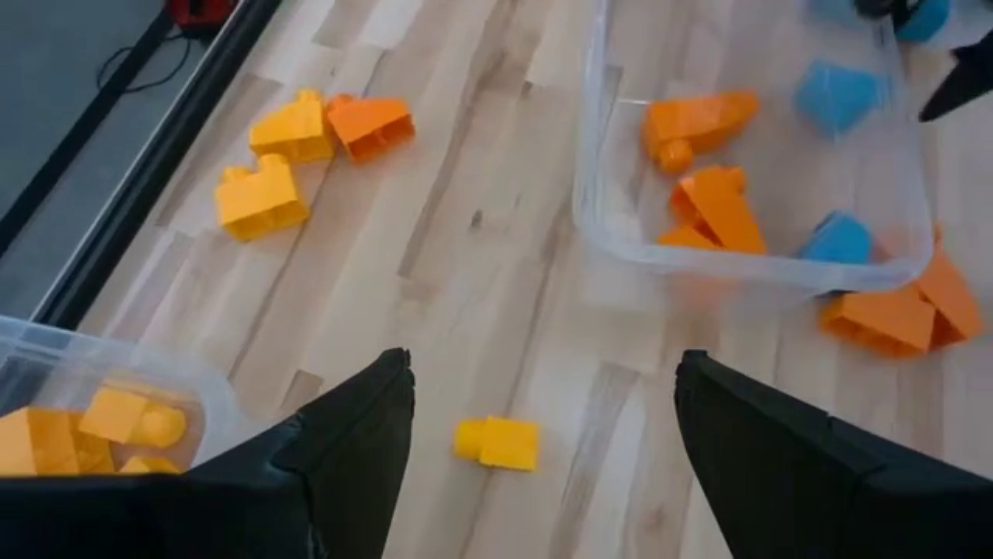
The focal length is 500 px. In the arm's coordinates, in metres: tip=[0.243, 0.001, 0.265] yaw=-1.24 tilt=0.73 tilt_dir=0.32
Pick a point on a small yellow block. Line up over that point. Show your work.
Small yellow block: at (494, 440)
Spot straight below the gripper: (513, 450)
Offset right in the picture ≈ -0.014 m
Offset up in the picture ≈ 0.007 m
Picture right, in the arm's axes = (cos(yaw), sin(yaw)) = (cos(-1.24), sin(-1.24)) = (0.325, -0.946)
Picture up, in the arm's axes = (-sin(yaw), cos(yaw)) = (0.946, 0.325)
Move = offset right × picture right + offset up × picture up = -0.014 × (0.325, -0.946) + 0.007 × (0.946, 0.325) = (0.002, 0.016) m
Target = tip + move = (0.243, 0.001) + (0.002, 0.016) = (0.245, 0.017) m
Length of the move = √(0.002² + 0.016²) = 0.016 m
Already lined up (within 0.02 m)? 0.016 < 0.02, so yes
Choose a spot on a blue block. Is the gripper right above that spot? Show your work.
Blue block: at (840, 243)
Spot straight below the gripper: (513, 450)
Offset right in the picture ≈ 0.251 m
Offset up in the picture ≈ 0.148 m
Picture right, in the arm's axes = (cos(yaw), sin(yaw)) = (cos(-1.24), sin(-1.24)) = (0.325, -0.946)
Picture up, in the arm's axes = (-sin(yaw), cos(yaw)) = (0.946, 0.325)
Move = offset right × picture right + offset up × picture up = 0.251 × (0.325, -0.946) + 0.148 × (0.946, 0.325) = (0.222, -0.189) m
Target = tip + move = (0.243, 0.001) + (0.222, -0.189) = (0.465, -0.188) m
Length of the move = √(0.222² + (-0.189)²) = 0.292 m
Lined up (within 0.02 m)? 0.292 ≥ 0.02, so no
